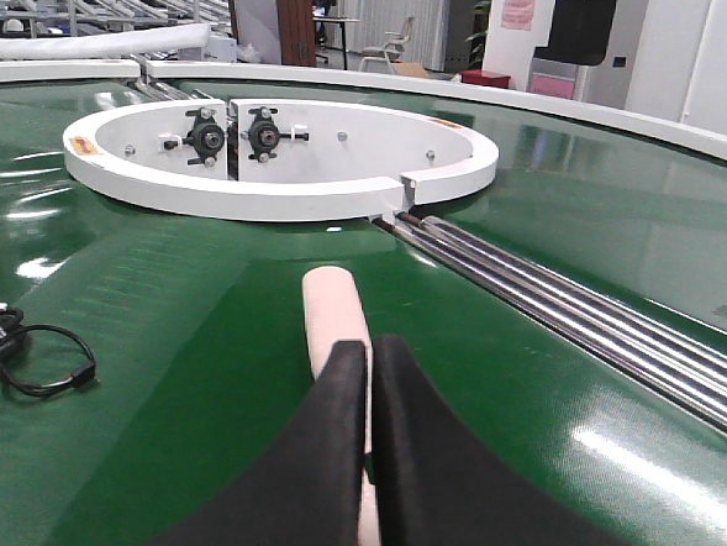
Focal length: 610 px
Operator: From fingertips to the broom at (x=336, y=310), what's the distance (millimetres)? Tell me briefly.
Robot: 276mm away.
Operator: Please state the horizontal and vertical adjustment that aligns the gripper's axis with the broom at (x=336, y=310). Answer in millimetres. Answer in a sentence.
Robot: You'd move 16mm left and 120mm down.
